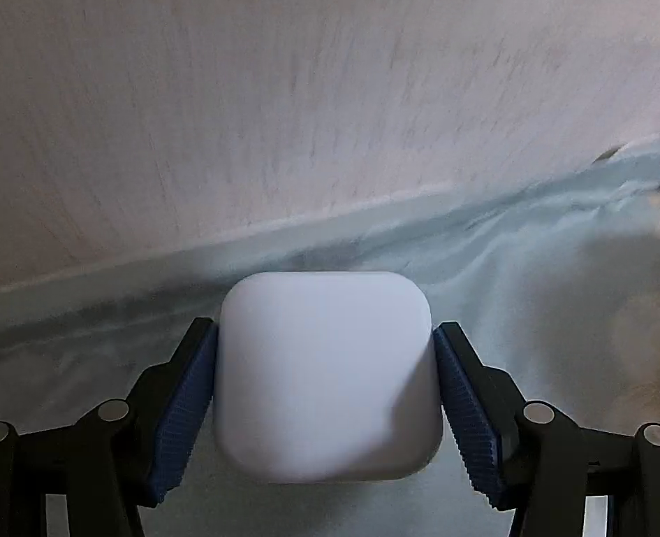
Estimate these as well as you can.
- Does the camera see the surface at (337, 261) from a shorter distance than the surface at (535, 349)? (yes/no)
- no
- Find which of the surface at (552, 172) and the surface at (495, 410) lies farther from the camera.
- the surface at (552, 172)
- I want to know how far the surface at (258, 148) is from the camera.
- 145 millimetres
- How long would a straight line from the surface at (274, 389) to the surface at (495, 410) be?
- 53 millimetres
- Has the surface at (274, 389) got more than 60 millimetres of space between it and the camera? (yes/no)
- yes
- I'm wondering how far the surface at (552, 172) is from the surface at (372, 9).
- 141 millimetres
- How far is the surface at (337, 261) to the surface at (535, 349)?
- 94 millimetres
